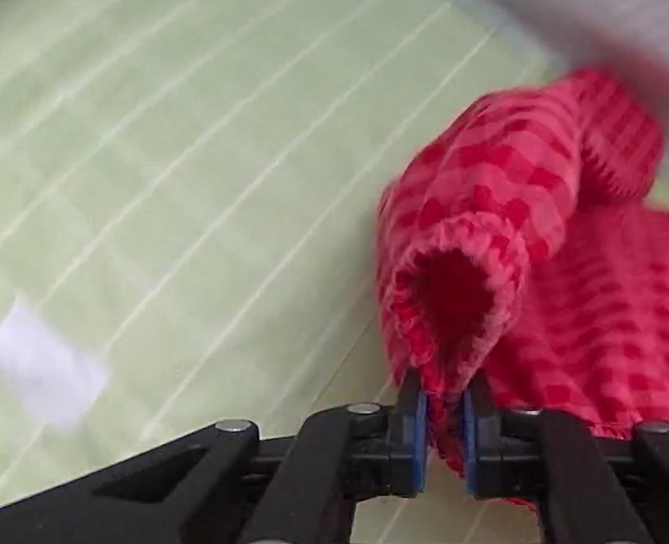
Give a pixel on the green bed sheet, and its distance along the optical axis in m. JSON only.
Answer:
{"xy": [126, 179], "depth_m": 0.287}

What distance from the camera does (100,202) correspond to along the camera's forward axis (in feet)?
0.917

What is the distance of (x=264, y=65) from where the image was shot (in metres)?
0.333

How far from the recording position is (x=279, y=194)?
0.309 meters

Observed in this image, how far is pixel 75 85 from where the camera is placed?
29.5 cm

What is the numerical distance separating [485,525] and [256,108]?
0.254 m

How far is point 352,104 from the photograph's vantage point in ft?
1.125

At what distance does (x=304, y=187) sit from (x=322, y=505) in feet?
0.830

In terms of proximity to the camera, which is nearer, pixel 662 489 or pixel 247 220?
pixel 662 489

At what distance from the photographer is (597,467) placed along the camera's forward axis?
77mm

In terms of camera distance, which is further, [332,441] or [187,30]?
[187,30]

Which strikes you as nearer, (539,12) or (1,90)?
(1,90)

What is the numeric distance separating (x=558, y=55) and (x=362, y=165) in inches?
7.68

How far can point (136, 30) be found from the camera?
317 millimetres

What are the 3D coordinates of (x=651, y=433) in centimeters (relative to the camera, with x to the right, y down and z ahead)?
(5.0, 2.7, 8.4)

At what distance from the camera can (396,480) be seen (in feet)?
0.323

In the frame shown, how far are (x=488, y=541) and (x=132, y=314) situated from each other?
0.676ft

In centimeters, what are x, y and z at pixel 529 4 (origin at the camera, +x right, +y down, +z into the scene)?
(13.8, -19.7, 38.8)
